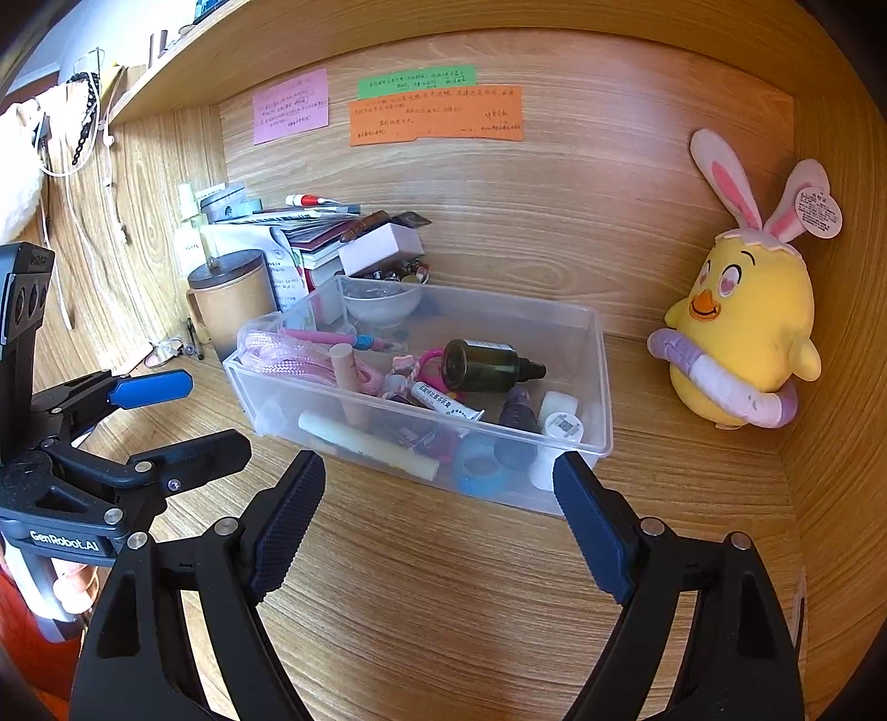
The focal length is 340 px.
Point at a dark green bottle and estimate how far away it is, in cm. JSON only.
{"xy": [483, 366], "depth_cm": 25.6}
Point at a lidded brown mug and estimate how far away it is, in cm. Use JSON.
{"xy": [233, 300], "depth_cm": 29.2}
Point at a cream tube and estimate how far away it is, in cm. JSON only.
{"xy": [366, 444], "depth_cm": 21.6}
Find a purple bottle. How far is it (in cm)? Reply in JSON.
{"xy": [519, 411], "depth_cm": 22.1}
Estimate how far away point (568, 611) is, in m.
0.145
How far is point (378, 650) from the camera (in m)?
0.133
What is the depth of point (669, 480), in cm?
20.6
